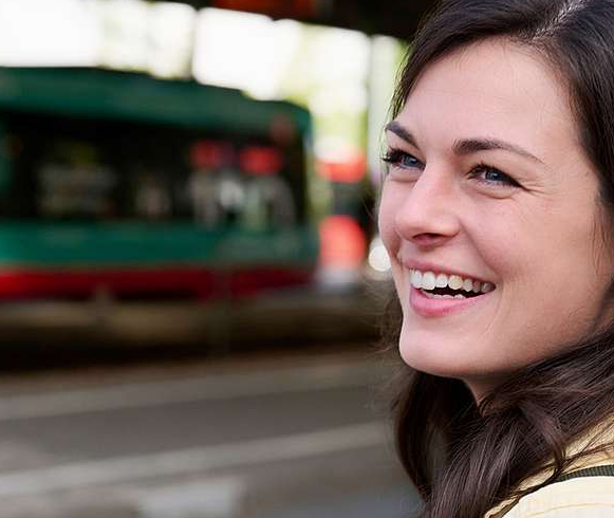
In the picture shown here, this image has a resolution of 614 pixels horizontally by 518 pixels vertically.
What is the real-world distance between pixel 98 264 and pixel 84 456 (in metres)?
6.62

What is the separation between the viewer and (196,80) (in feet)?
50.4

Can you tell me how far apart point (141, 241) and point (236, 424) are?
6.11 m

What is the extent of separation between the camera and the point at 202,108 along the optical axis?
50.1 ft

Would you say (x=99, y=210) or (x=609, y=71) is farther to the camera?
(x=99, y=210)

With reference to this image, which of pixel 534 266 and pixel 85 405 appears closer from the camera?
pixel 534 266

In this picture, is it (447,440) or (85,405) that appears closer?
(447,440)

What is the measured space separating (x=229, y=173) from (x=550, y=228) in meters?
14.5

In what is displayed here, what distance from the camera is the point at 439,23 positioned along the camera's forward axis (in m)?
1.31

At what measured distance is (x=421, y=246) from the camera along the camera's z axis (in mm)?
1258

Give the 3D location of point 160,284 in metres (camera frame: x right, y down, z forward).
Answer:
(-1.92, 0.34, 14.52)

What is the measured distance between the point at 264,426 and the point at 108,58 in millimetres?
20792

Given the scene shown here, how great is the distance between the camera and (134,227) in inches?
568

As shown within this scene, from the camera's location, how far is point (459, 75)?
48.0 inches

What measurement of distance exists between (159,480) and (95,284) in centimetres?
728

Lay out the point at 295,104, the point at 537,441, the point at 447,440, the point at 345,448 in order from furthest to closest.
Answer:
the point at 295,104
the point at 345,448
the point at 447,440
the point at 537,441

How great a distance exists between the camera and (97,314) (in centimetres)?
1399

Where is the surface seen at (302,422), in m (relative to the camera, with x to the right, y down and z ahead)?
(-0.03, 1.31, 8.90)

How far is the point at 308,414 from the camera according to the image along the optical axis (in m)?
9.25

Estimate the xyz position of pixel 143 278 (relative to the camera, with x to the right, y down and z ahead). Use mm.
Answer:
(-2107, 252, 14313)

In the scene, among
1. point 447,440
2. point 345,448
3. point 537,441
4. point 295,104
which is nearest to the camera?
point 537,441

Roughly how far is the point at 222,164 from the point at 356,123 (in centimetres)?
2489

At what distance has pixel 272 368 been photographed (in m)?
11.9
